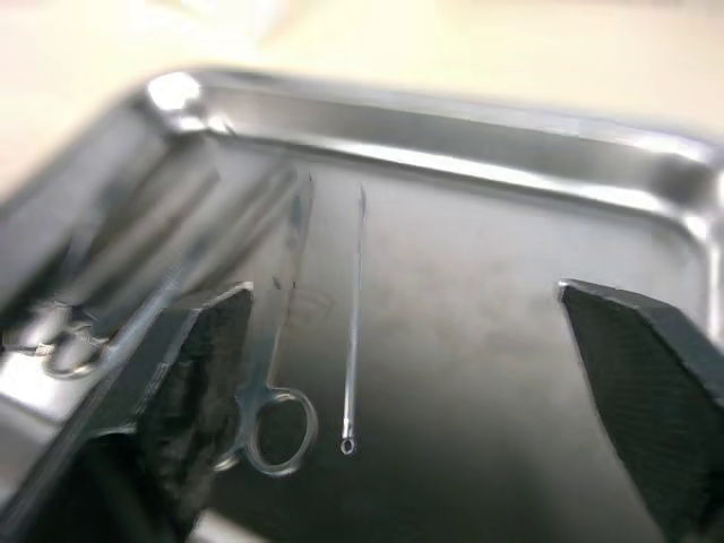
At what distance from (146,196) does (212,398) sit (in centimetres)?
17.0

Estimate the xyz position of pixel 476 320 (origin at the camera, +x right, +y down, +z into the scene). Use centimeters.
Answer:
(4.1, 1.9, 16.0)

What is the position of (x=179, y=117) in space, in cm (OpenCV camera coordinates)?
(-10.1, -8.3, 24.3)

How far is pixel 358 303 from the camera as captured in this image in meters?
0.170

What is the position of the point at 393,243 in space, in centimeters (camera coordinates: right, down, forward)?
(1.3, -1.0, 18.9)

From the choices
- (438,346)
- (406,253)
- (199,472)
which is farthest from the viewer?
(406,253)

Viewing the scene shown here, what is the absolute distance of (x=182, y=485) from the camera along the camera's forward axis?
0.065 metres

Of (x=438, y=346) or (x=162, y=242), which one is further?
(x=162, y=242)

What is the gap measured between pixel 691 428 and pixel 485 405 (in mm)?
79

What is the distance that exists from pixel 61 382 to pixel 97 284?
43 millimetres

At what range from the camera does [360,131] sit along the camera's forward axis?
22.1cm

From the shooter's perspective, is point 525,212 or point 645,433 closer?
point 645,433

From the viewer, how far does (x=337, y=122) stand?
222 mm

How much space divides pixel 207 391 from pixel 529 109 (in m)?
0.174

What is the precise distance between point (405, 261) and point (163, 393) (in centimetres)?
13.0

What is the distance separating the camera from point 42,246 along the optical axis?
0.196 metres

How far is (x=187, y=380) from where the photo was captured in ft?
0.219

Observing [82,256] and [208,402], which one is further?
[82,256]

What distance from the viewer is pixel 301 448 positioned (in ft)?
0.439

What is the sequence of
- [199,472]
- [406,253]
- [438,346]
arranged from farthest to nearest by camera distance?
[406,253] → [438,346] → [199,472]

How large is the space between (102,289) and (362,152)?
0.134m

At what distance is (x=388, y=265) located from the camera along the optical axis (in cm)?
18.1

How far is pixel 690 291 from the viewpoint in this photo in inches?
6.20
